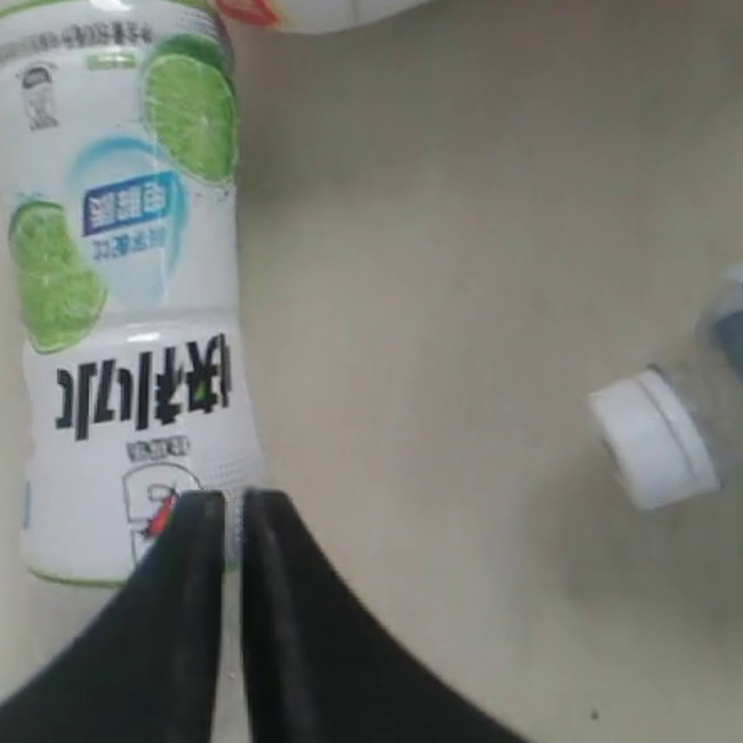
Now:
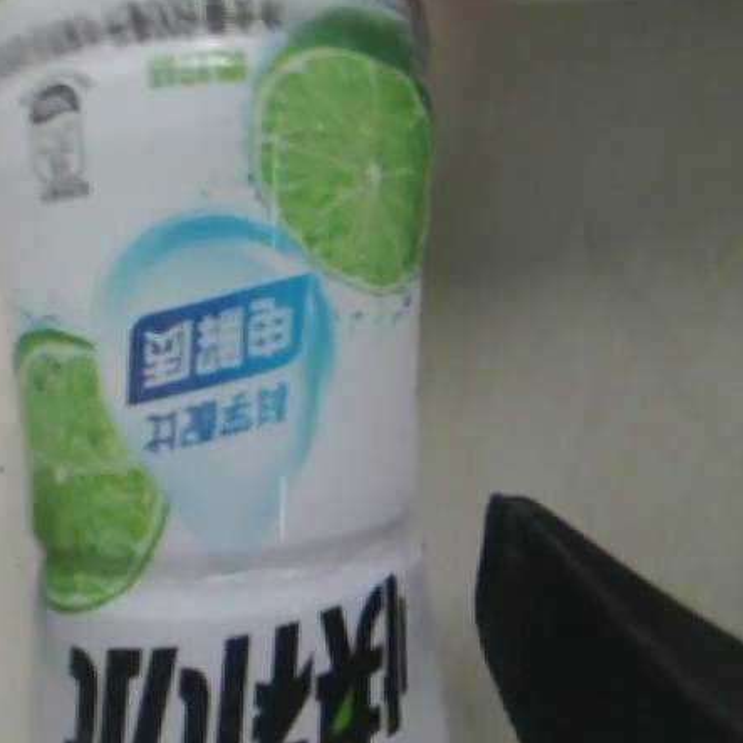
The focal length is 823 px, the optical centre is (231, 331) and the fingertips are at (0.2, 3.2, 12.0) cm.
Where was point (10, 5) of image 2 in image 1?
[6, 24]
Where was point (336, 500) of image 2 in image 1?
[192, 289]
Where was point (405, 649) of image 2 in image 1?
[229, 370]
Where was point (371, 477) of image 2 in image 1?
[209, 280]
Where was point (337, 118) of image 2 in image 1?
[183, 90]
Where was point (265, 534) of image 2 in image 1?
[158, 303]
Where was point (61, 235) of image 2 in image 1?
[42, 148]
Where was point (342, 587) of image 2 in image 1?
[197, 333]
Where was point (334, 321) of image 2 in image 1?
[187, 196]
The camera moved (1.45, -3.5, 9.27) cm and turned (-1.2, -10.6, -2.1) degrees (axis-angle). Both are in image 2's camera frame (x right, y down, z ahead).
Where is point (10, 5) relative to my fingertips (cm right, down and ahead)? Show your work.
Same point in image 1: (6, 24)
Lens distortion: small
Corrected for the turn = (6, 24) rotated by (1.2, 10.6, 2.1) degrees = (174, 9)
Disparity in x = 174 - 10 = 164 px
Pixels from centre = 174 - 231 = -57 px
Depth = (focal length * move right - pixels from centre * move ahead) / disparity = (823 * 1.45 - (-57) * 9.27) / 164 = (1193.35 - (-528.39)) / 164 = 1721.74 / 164 = 10.5 cm
Right of the camera = (x - centre x) * depth / focal length = (10 - 231) * 10.5 / 823 = -2.8 cm
Down from the camera = (y - centre y) * depth / focal length = (5 - 331) * 10.5 / 823 = -4.2 cm
Offset = (right, down, depth) - fingertips = (-2.8, -4.2, 10.5) - (0.2, 3.2, 12.0) = (-3.0, -7.4, -1.5) cm
Between the fingers? no
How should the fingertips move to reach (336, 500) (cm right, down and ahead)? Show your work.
Same point in image 1: (192, 289)
Lens distortion: small
Corrected for the turn = (192, 289) rotated by (1.2, 10.6, 2.1) degrees = (347, 273)
Disparity in y = 273 - 500 = -227 px
Pixels from centre = 273 - 331 = -58 px
Depth = (focal length * move down - pixels from centre * move ahead) / disparity = (823 * (-3.5) - (-58) * 9.27) / (-227) = (-2880.5 - (-537.66)) / (-227) = -2342.84 / (-227) = 10.3 cm
Right of the camera = (x - centre x) * depth / focal length = (336 - 231) * 10.3 / 823 = 1.3 cm
Down from the camera = (y - centre y) * depth / focal length = (500 - 331) * 10.3 / 823 = 2.1 cm
Offset = (right, down, depth) - fingertips = (1.3, 2.1, 10.3) - (0.2, 3.2, 12.0) = (1.1, -1.1, -1.7) cm
Between the fingers? maybe
